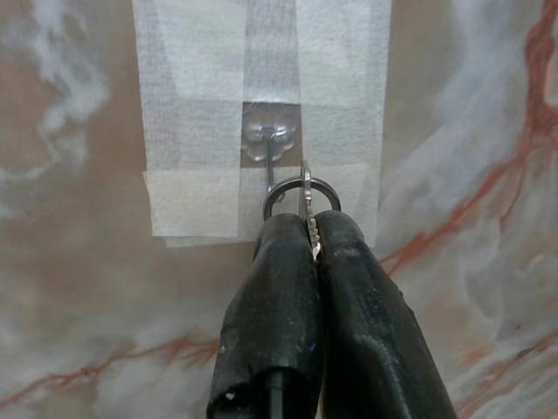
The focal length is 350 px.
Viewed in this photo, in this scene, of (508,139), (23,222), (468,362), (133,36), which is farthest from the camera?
(468,362)

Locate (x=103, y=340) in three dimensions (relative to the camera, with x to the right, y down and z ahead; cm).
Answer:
(-7.9, 6.2, 16.0)

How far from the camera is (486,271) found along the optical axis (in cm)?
19.7

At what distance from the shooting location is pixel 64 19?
0.336 ft

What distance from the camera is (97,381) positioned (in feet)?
0.56

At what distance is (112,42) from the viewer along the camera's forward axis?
4.21 inches

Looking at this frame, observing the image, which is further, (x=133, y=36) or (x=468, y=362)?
(x=468, y=362)

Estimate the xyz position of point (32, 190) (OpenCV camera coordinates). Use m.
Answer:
(-0.086, -0.005, 0.123)

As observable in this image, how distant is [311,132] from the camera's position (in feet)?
0.44

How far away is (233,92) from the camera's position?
12.0 cm

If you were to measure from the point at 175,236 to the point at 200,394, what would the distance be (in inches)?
3.84

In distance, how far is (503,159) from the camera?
0.530ft

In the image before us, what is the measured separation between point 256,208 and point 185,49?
6.3 cm

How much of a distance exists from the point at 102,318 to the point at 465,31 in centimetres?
18.5

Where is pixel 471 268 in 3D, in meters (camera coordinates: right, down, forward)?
(0.106, 0.035, 0.192)

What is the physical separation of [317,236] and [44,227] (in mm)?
106

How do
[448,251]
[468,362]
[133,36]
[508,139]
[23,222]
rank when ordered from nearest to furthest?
1. [133,36]
2. [23,222]
3. [508,139]
4. [448,251]
5. [468,362]

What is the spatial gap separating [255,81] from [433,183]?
9.2 centimetres

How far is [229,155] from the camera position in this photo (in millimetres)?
131

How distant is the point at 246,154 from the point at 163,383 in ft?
0.42

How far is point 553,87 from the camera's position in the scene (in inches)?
5.90

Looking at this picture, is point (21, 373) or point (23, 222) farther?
point (21, 373)
